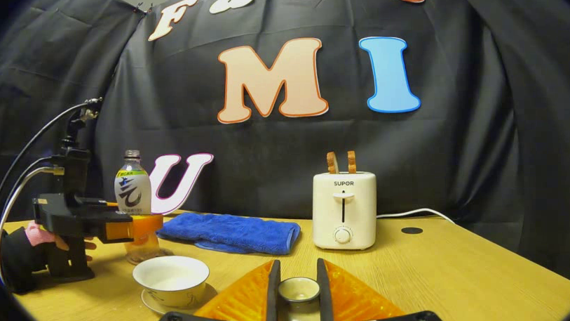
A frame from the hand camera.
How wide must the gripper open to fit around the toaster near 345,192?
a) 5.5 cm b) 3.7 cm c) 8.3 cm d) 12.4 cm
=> d)
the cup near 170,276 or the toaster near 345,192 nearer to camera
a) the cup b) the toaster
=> a)
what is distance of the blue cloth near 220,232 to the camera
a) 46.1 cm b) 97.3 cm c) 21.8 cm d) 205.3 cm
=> a)
